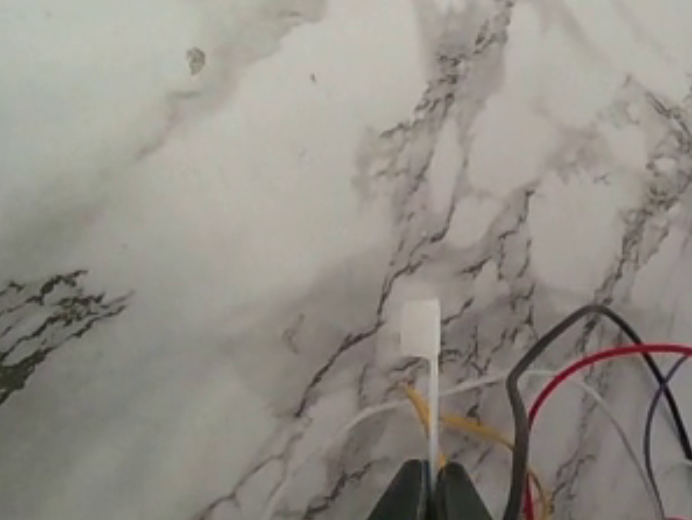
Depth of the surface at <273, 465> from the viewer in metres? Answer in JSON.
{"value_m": 0.190}
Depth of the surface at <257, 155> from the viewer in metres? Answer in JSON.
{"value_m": 0.205}
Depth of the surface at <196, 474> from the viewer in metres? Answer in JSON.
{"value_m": 0.177}
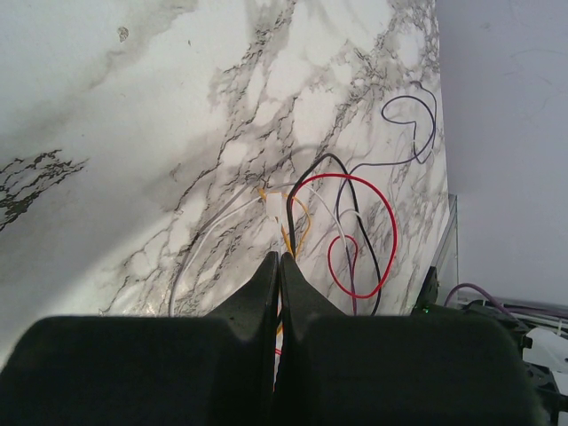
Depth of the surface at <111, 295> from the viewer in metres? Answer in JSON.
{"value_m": 0.143}
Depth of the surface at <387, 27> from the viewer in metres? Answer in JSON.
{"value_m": 0.358}
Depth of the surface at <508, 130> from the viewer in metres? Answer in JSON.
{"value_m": 0.611}
